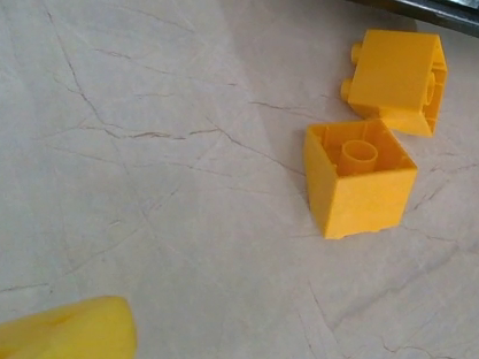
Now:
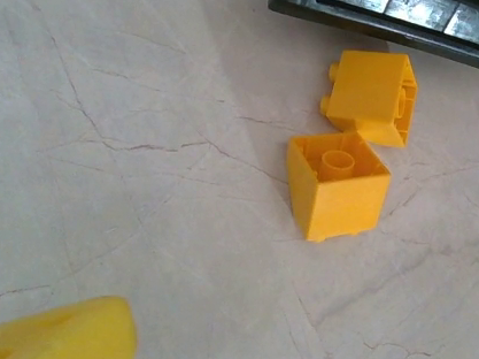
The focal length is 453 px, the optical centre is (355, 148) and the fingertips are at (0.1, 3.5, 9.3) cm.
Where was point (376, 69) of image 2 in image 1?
[403, 51]
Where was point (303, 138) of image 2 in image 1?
[322, 126]
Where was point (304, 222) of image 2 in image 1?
[322, 218]
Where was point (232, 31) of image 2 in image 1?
[245, 7]
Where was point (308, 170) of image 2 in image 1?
[327, 162]
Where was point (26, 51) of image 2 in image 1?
[21, 28]
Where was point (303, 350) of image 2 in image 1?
[319, 353]
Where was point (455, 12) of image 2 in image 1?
out of view
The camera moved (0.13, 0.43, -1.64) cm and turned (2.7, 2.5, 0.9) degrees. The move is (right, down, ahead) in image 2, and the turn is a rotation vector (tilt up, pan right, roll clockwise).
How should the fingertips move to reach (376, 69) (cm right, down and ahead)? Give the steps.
Match in image 1: (403, 51)
Lens distortion: small
Corrected for the turn = (403, 51) rotated by (-2.7, -2.5, -0.9) degrees = (381, 73)
Shift in x = 381 − 376 = 5 px, too small to triangulate
Depth by eye ≈ 18.7 cm
Right of the camera = (x − centre x) × depth ÷ focal length = (376 − 355) × 18.7 ÷ 453 = 0.9 cm
Down from the camera = (y − centre y) × depth ÷ focal length = (69 − 148) × 18.7 ÷ 453 = -3.3 cm
Offset = (right, down, depth) − fingertips = (0.9, -3.3, 18.7) − (0.1, 3.5, 9.3) = (0.8, -6.8, 9.4) cm
Between the fingers? no
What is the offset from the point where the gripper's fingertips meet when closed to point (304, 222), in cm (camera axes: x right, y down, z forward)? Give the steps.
Match in image 1: (322, 218)
Lens distortion: small
Corrected for the turn = (322, 218) rotated by (-2.7, -2.5, -0.9) degrees = (303, 241)
Shift in y = 241 − 222 = 19 px
Pixels from centre = 241 − 148 = 93 px
Depth = (focal length × move down − pixels from centre × move ahead) ÷ shift = (453 × 0.43 − 93 × (-1.64)) ÷ 19 = (194.79 − (-152.52)) ÷ 19 = 347.31 ÷ 19 = 18.3 cm
Right of the camera = (x − centre x) × depth ÷ focal length = (304 − 355) × 18.3 ÷ 453 = -2.1 cm
Down from the camera = (y − centre y) × depth ÷ focal length = (222 − 148) × 18.3 ÷ 453 = 3.0 cm
Offset = (right, down, depth) − fingertips = (-2.1, 3.0, 18.3) − (0.1, 3.5, 9.3) = (-2.2, -0.5, 9.0) cm
Between the fingers? no
